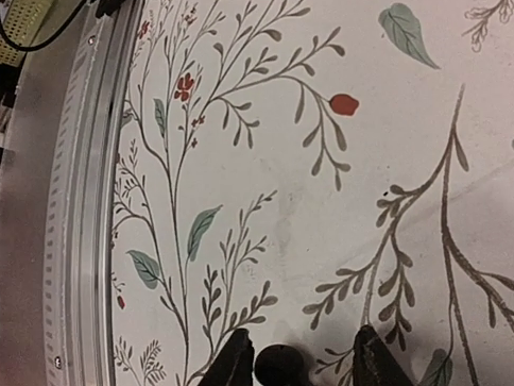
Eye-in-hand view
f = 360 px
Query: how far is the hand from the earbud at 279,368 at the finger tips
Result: Approx. 1.6 cm
